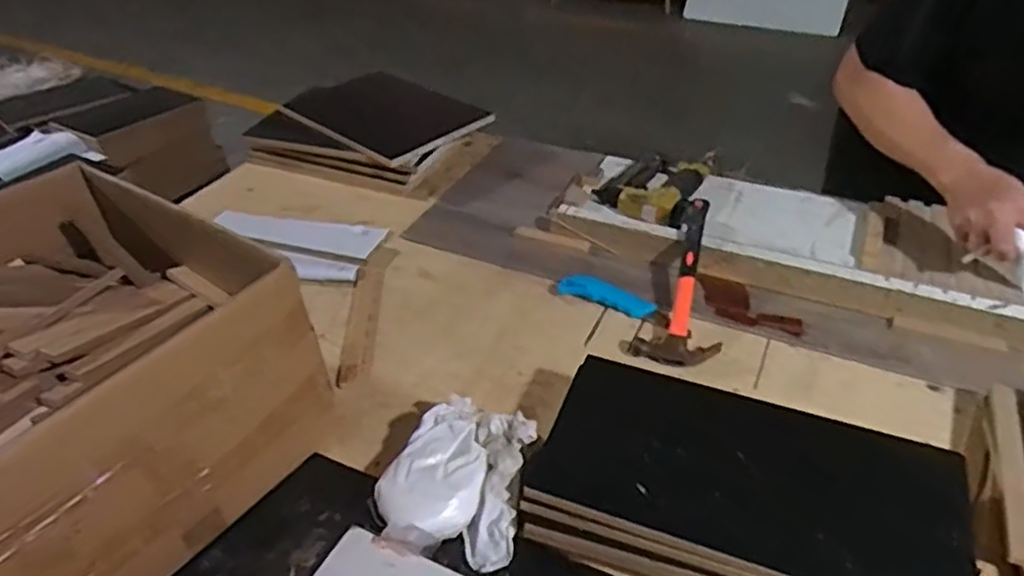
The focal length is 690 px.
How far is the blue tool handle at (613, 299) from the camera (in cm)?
91.8
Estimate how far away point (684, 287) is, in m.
0.883
